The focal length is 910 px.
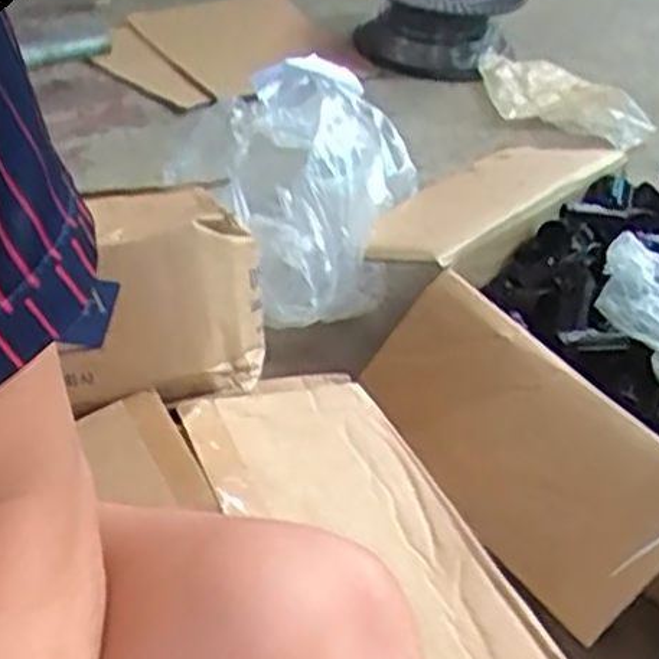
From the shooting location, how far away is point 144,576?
347 mm

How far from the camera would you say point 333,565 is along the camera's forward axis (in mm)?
354

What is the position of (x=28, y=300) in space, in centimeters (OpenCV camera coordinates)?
(-9.4, -0.9, 28.2)

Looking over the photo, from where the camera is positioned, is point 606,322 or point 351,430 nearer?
point 351,430

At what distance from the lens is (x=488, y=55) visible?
1.490 m

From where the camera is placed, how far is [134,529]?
361 millimetres

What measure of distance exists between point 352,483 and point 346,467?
13mm

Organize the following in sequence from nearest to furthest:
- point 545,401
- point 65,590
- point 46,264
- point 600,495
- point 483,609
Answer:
point 46,264 → point 65,590 → point 483,609 → point 600,495 → point 545,401

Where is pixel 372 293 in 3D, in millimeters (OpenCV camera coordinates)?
(42, -35, 880)

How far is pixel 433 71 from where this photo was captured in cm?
147.1

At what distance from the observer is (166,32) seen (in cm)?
175.8

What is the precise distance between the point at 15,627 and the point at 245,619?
3.15 inches

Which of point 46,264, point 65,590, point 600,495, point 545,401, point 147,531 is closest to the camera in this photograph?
point 46,264

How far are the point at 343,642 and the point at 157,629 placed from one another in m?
0.069

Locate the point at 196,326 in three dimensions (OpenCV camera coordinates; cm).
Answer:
(-8.5, -0.2, 57.9)

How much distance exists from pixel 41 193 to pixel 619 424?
44.9 cm

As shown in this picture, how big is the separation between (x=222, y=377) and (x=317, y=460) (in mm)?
86

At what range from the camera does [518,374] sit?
2.131 ft

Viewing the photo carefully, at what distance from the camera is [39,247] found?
0.281 metres

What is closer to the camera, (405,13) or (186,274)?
(186,274)

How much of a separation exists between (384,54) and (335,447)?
3.404 feet

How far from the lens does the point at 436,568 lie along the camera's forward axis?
20.54 inches

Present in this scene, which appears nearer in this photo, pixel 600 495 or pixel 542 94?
pixel 600 495
